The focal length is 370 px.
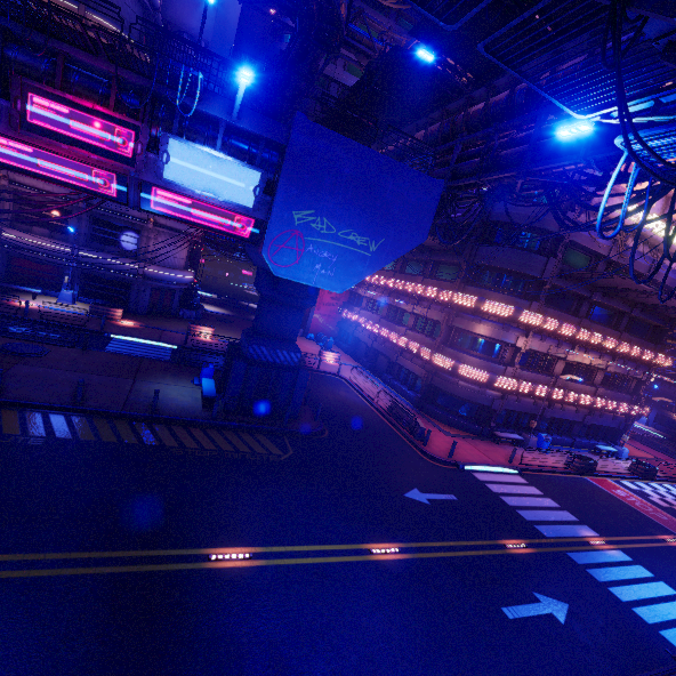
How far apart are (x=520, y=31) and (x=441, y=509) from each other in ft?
51.4

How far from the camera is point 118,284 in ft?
104

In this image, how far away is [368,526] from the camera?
13.0 m

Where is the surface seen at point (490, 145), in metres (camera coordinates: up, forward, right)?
(9.37, 18.24, 7.43)

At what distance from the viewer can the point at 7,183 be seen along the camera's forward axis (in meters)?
26.7

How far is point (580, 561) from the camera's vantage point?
48.8 ft

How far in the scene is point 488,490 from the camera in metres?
18.8

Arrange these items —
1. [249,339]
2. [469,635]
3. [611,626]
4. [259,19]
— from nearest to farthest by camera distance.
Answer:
[469,635]
[611,626]
[249,339]
[259,19]

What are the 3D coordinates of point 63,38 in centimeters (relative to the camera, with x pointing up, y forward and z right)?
(923, 1136, -848)

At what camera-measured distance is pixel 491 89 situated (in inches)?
691

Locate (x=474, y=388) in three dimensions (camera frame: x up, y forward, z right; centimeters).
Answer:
(-367, 2625, 974)

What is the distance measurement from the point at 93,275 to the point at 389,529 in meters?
31.4

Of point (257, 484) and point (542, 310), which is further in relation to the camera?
point (542, 310)

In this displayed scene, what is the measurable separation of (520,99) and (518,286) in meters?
12.5

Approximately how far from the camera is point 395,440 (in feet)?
71.3

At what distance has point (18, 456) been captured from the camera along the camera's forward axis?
1137cm

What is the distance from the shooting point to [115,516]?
10.2 metres

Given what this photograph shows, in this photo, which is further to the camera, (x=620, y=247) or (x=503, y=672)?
(x=620, y=247)

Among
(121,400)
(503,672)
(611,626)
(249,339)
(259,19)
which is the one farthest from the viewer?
(259,19)

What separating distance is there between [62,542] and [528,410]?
28.5m

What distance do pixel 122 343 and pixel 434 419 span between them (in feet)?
74.7

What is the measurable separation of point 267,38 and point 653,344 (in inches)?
2119

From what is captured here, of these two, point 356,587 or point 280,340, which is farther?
point 280,340
